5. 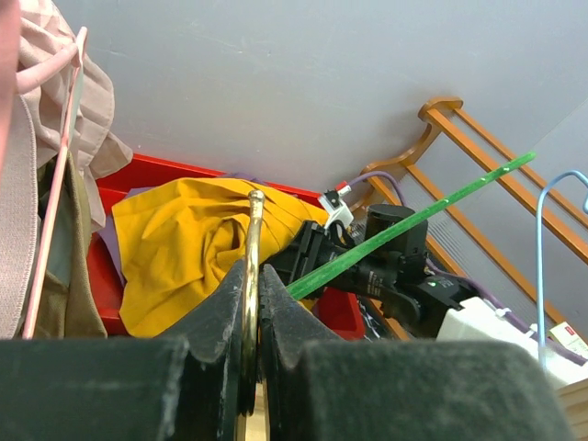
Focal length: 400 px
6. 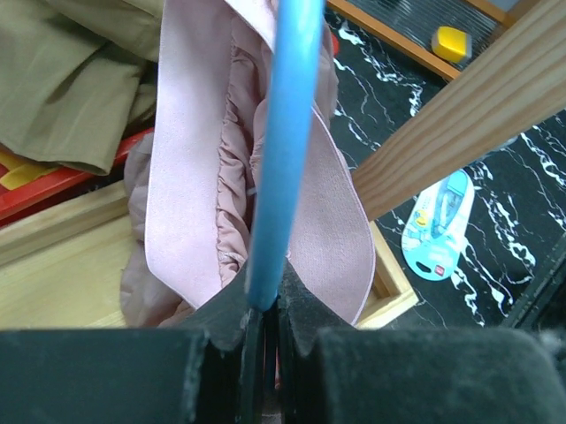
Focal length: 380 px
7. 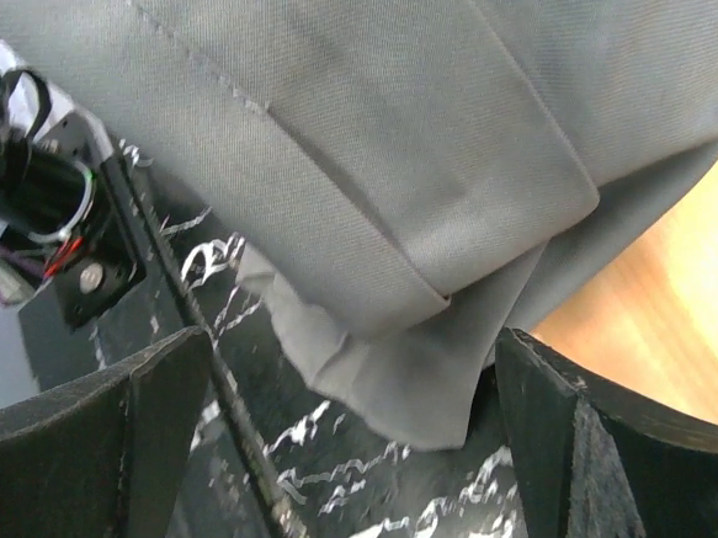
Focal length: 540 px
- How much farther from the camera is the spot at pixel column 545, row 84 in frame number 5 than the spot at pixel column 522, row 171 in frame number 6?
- 167 mm
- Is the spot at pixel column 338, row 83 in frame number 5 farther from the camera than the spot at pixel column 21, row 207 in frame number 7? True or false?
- True
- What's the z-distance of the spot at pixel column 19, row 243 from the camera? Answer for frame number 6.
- Roughly 319 mm
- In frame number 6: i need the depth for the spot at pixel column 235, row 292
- Roughly 102 mm
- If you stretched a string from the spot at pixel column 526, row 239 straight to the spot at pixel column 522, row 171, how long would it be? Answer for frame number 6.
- Roughly 104 mm
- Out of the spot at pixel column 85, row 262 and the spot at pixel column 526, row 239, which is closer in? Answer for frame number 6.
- The spot at pixel column 85, row 262
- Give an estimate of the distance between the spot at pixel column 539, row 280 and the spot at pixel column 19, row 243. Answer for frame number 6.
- Roughly 598 mm
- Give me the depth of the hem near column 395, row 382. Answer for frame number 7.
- Roughly 260 mm
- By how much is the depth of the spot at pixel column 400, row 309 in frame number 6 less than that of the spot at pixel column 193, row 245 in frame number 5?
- 121 mm
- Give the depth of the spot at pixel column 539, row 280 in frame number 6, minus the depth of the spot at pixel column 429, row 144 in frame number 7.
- 386 mm
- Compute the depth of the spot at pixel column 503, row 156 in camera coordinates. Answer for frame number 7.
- Roughly 123 mm
